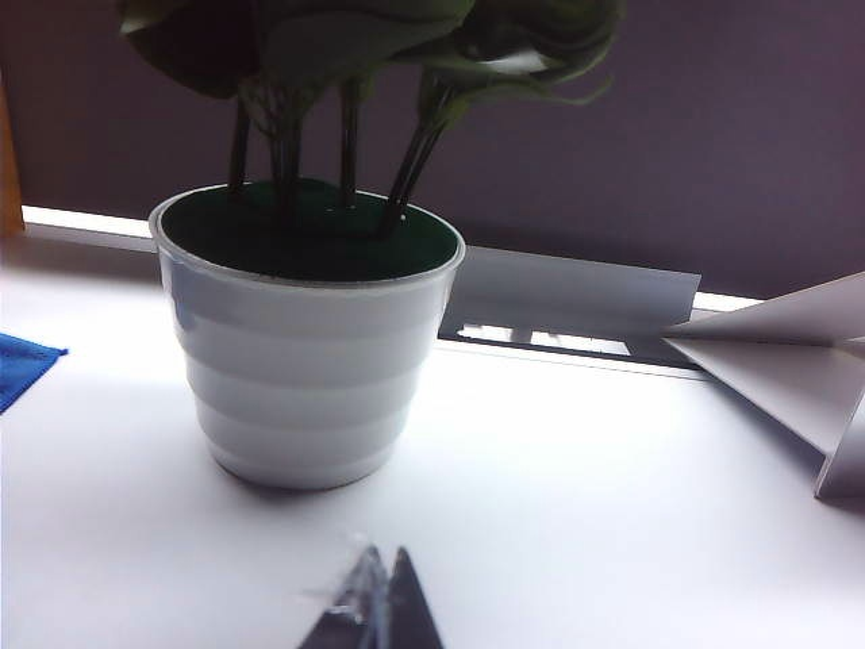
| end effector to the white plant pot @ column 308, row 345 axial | 17.7 cm. |
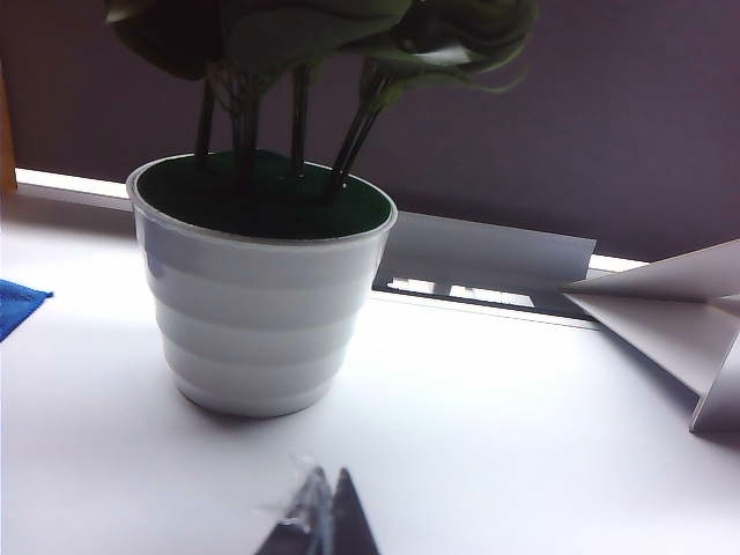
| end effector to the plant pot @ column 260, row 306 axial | 17.8 cm. |
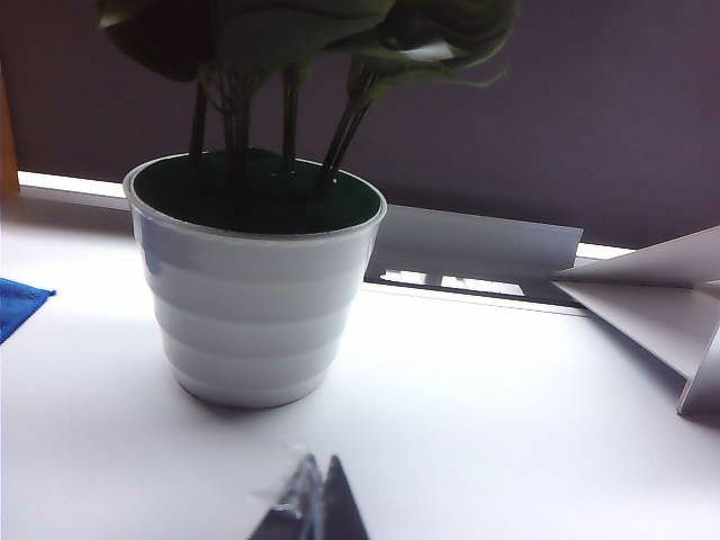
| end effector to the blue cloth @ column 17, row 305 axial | 27.2 cm. |
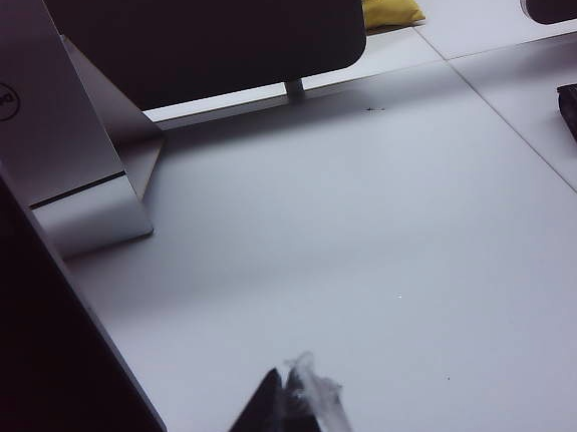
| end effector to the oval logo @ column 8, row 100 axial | 23.4 cm. |
